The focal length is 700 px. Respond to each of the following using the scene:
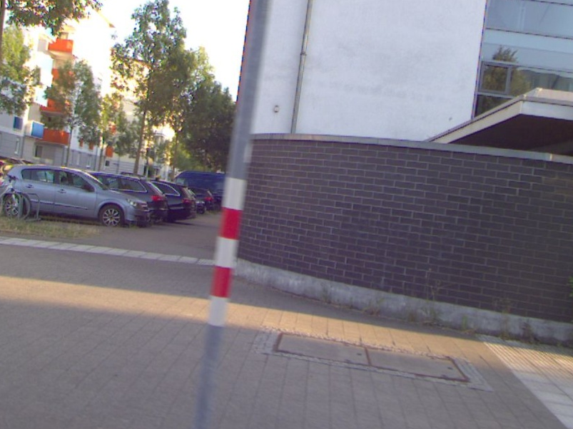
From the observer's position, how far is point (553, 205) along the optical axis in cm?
789

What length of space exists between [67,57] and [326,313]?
6460 cm

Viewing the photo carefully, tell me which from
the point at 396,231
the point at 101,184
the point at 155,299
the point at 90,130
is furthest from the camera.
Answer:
the point at 90,130

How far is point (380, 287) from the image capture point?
8317mm

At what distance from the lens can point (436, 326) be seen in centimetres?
805

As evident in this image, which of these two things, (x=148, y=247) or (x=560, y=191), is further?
(x=148, y=247)

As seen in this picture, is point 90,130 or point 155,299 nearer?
point 155,299

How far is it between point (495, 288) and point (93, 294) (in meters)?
4.44

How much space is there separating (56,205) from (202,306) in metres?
11.6

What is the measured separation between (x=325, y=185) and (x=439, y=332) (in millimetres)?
2165

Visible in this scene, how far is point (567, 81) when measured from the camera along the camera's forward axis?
53.8 feet

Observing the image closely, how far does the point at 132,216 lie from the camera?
18072mm

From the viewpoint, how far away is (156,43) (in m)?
27.3

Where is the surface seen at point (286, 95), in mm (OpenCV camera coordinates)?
(-25, -2486, 15225)

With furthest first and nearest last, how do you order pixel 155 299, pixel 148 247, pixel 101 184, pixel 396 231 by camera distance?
pixel 101 184, pixel 148 247, pixel 396 231, pixel 155 299

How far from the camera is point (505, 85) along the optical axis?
1515 centimetres

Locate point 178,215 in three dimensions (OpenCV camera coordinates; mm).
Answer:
(-3585, 36, 23005)

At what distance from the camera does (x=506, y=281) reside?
7935mm

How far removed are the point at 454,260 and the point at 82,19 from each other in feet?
34.0

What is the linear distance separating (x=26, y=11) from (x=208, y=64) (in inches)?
973

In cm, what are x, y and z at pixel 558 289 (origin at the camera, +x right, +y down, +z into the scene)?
(291, 78, 787)

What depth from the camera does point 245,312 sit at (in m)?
7.57
